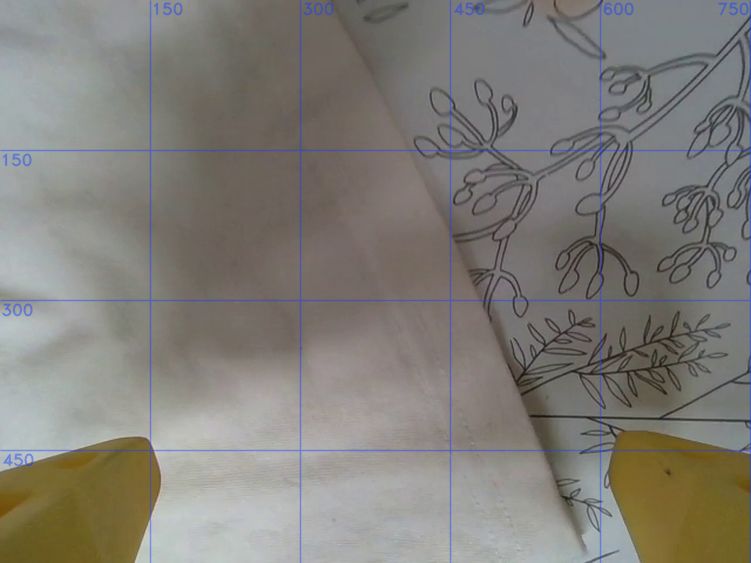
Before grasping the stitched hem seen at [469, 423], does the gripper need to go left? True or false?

False.

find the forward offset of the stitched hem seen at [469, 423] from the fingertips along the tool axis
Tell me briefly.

1.5 cm.

